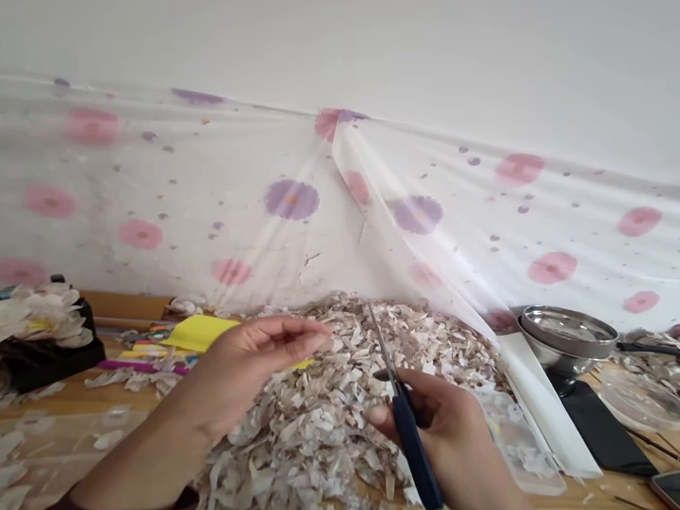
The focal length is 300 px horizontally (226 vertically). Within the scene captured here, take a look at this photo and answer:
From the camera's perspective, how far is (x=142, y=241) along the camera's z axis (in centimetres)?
57.2

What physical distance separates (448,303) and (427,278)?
72mm

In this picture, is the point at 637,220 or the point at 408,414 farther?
the point at 637,220

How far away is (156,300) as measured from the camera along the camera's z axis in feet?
2.008

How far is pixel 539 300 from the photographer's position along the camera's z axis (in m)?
0.609

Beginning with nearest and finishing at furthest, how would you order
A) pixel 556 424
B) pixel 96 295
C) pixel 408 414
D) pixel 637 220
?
pixel 408 414
pixel 556 424
pixel 637 220
pixel 96 295

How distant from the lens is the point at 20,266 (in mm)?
626

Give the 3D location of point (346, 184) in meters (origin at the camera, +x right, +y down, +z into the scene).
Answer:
(0.012, -0.156, 0.477)

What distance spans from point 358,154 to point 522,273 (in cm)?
44.8

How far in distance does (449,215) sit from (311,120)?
0.312 metres

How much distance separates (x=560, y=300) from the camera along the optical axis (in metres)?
0.617

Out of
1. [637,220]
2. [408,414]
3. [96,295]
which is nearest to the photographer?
[408,414]

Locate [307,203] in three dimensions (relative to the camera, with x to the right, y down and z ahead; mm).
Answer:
(-55, -119, 510)

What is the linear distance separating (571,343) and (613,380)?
6.38 inches

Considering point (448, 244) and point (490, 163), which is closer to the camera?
point (490, 163)

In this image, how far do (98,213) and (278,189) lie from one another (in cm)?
32.3

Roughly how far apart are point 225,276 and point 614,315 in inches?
33.39

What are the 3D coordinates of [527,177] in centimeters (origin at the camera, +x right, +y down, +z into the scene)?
(32.2, -17.7, 47.3)

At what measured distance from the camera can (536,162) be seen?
18.01 inches

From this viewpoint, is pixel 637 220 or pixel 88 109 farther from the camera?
pixel 637 220

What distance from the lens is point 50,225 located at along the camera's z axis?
1.852 ft

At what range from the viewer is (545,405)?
454 mm

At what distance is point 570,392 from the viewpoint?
591mm
